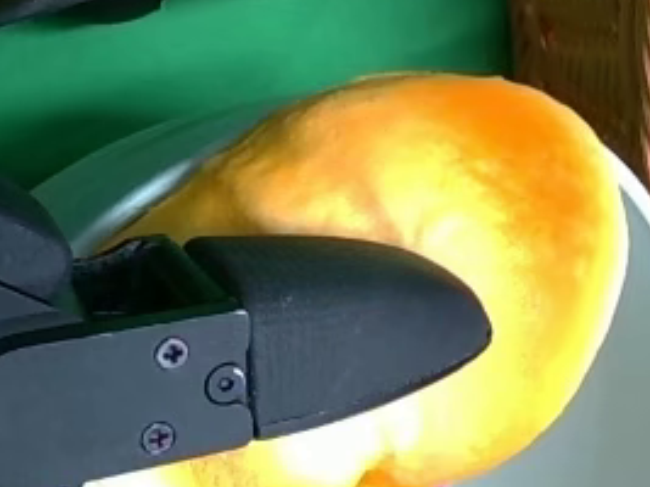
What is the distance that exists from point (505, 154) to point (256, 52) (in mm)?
100

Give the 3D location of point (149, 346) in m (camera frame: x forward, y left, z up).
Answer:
(0.114, 0.021, -0.012)

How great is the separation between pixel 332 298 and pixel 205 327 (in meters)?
0.02

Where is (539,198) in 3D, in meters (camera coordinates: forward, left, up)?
(0.160, -0.035, 0.008)

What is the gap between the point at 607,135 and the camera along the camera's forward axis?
0.25m

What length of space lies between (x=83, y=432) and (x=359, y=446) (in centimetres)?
5.7

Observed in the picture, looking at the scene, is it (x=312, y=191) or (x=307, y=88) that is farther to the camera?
(x=307, y=88)

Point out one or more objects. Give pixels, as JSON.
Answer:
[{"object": "ring bread", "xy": [424, 247]}]

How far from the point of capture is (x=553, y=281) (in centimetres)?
16.3

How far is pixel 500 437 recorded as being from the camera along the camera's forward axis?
0.556 ft

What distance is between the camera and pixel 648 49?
0.685 ft

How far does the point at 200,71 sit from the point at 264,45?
0.02 m

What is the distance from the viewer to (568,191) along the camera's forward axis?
163mm

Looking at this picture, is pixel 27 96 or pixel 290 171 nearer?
pixel 290 171

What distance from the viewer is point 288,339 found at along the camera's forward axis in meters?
0.12

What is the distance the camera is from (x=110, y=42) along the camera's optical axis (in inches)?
8.62

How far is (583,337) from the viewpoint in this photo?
169 millimetres

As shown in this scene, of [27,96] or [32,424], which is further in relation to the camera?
[27,96]
